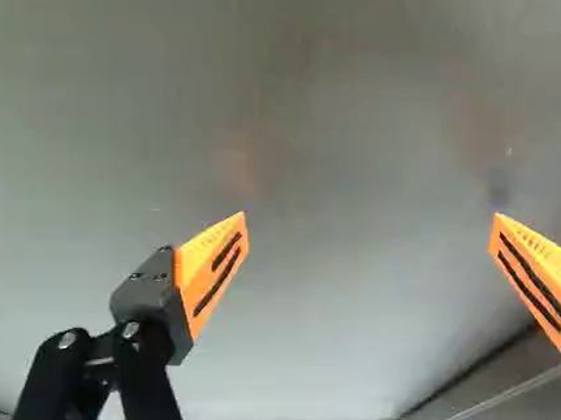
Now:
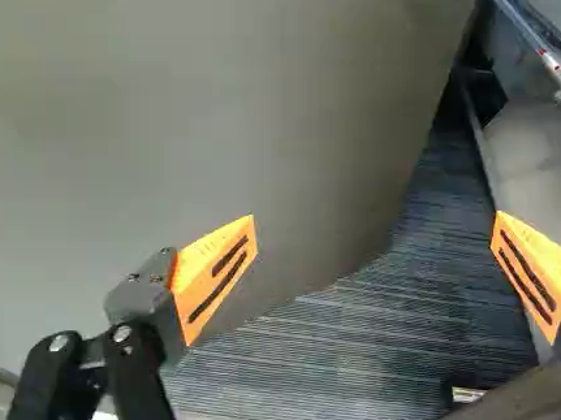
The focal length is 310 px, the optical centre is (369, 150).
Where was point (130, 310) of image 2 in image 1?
on the gripper
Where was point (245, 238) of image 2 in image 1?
moved
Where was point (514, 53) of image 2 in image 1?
hidden
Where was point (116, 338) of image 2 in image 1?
on the gripper
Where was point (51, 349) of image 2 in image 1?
on the gripper
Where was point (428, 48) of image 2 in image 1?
hidden
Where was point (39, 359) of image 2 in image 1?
on the gripper
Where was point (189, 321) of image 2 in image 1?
on the gripper
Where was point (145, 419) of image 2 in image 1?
on the gripper
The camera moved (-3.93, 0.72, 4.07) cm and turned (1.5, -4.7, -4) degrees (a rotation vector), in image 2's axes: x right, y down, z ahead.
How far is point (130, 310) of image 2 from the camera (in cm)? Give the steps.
Match in image 1: it moves with the camera, so can't triangulate
Depth by eye ≈ 10.3 cm
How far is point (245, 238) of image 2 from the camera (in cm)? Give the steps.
Match in image 1: it moved, so can't triangulate
Depth by eye ≈ 17.5 cm
